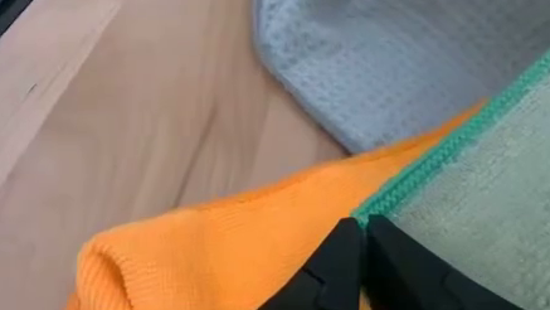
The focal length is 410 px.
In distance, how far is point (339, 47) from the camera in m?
0.203

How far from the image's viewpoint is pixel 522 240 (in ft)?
0.350

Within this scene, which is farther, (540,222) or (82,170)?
(82,170)

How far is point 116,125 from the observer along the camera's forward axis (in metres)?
0.184

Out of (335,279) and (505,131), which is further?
(505,131)

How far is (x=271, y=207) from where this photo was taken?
156mm

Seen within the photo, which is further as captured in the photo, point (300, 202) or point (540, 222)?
point (300, 202)

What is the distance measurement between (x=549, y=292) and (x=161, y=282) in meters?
0.115

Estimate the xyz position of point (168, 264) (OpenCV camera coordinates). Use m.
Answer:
(-0.035, 0.036, 0.139)

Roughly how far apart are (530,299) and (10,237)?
0.566 feet

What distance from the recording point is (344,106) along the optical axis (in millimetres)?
186

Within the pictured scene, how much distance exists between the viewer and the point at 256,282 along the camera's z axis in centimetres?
13.9

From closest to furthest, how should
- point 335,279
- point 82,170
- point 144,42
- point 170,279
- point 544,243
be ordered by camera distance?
point 335,279 → point 544,243 → point 170,279 → point 82,170 → point 144,42

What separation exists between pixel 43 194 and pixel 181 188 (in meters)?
0.052

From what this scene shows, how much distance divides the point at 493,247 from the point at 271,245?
2.92 inches

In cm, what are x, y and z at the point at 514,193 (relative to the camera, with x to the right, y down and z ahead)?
(7.0, 1.1, 11.2)

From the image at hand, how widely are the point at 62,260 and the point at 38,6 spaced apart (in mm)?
141

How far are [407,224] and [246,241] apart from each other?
0.062 metres

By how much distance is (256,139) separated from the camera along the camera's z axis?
7.14 inches

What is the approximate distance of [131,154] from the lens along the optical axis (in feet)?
0.578

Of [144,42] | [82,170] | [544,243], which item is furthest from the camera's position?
[144,42]

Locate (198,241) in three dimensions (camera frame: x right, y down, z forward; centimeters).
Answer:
(-2.7, 3.0, 14.7)

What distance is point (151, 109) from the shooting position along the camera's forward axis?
0.189 meters
